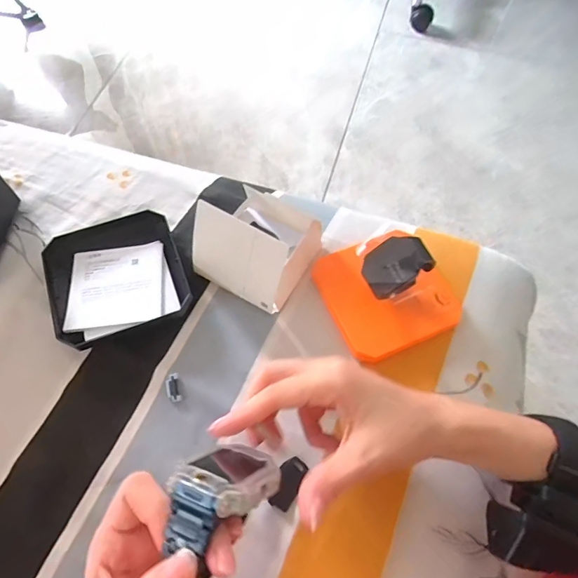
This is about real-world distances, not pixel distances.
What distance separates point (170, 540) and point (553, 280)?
894 mm

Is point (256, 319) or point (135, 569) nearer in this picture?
point (135, 569)

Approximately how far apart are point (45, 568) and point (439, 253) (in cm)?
37.5

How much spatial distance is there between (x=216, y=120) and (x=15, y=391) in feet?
2.750

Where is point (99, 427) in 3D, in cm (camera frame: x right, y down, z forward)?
(-14.0, 10.2, 31.6)

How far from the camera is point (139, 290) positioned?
0.355m

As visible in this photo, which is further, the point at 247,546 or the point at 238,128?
the point at 238,128

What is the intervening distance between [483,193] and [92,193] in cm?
81.0

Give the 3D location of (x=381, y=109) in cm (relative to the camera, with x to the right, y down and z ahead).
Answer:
(21.3, -41.2, 97.9)

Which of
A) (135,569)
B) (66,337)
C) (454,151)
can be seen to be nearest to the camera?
(135,569)

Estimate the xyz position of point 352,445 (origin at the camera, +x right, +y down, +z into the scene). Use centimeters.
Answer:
(3.5, 8.5, 23.3)

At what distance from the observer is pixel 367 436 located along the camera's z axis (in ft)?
0.778

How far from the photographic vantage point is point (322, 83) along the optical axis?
0.979 m

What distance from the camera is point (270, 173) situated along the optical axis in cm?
93.5

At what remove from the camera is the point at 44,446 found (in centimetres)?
30.8

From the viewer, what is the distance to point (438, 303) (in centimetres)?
35.4

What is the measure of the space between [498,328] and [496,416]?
119mm

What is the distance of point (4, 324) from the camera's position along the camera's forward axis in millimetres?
349

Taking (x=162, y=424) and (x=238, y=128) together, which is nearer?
(x=162, y=424)

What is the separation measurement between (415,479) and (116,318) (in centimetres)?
25.8

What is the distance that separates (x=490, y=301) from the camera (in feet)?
1.232

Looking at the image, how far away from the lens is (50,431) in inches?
12.33

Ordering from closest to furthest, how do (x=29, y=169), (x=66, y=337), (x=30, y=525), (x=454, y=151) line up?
(x=30, y=525), (x=66, y=337), (x=29, y=169), (x=454, y=151)
